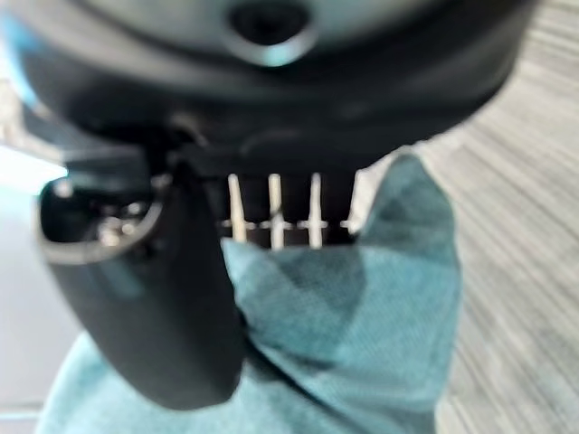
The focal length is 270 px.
Prompt: I need to know: is point [326, 150] over 3.4 cm from the camera? Return a boolean.
Response: true

Prompt: Give an estimate of the distance between point [326, 150] and point [226, 389].
Response: roughly 7.3 cm

Prompt: Of point [423, 343] and point [134, 218], which has the smaller depth?
Response: Point [134, 218] is closer to the camera.

